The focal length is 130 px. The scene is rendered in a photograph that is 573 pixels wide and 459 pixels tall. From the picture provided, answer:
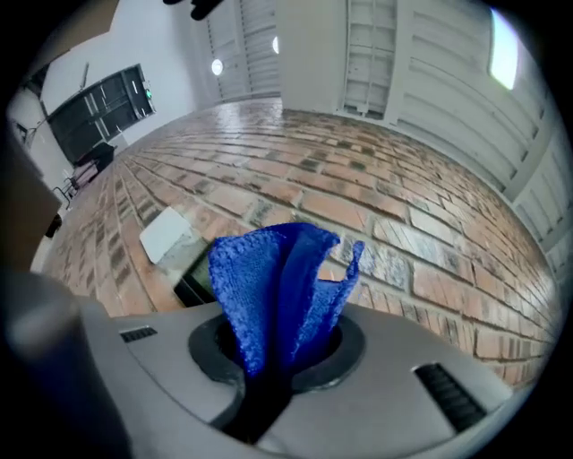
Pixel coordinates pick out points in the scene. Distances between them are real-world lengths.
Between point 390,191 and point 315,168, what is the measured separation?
0.562 feet

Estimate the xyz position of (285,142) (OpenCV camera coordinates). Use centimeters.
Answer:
(-0.6, -26.5, 39.0)

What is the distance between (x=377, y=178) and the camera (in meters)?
0.264

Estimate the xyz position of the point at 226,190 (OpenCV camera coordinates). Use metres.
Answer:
(-0.122, -0.072, 0.252)

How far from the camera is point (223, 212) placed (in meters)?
0.214

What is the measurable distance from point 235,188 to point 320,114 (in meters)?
0.886

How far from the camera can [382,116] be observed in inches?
27.48

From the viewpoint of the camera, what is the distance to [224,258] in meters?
0.064

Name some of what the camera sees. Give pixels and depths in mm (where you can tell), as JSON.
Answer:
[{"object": "cloth", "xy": [278, 272]}, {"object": "panel", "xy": [191, 281], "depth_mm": 131}]

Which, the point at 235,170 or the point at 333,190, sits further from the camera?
the point at 235,170

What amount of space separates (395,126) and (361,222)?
108.2 cm

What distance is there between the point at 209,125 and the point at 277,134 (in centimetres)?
65.0

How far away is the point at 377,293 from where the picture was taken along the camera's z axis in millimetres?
127

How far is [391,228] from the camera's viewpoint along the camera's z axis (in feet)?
0.598

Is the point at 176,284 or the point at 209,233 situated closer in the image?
the point at 176,284

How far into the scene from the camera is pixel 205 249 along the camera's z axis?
0.157 m

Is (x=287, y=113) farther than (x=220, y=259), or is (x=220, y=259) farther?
(x=287, y=113)

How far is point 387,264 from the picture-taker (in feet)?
0.485
